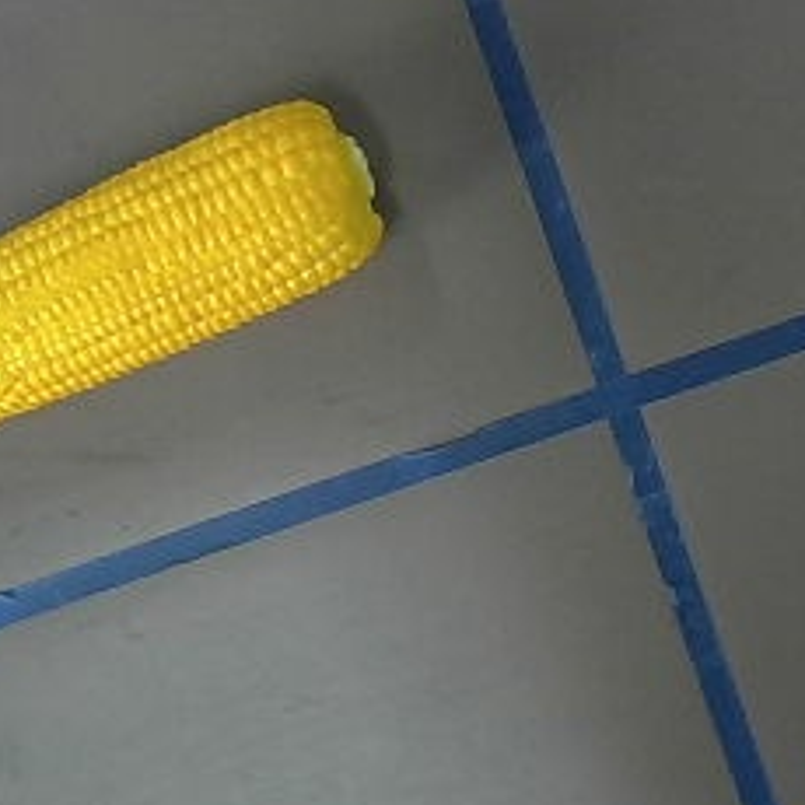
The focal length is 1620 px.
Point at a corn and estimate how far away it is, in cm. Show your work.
Location: (232, 225)
Endpoints: (30, 221), (103, 380)
Span in pixels = sqrt((103 - 30)**2 + (380 - 221)**2) = 175 px
Actual span ~ 4.7 cm
Distance from the camera = focal length * actual span / span in pixels = 1620 * 4.7 / 175 = 43.5 cm
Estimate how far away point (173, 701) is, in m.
0.478
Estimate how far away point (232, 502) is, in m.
0.475
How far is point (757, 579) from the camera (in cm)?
46.9
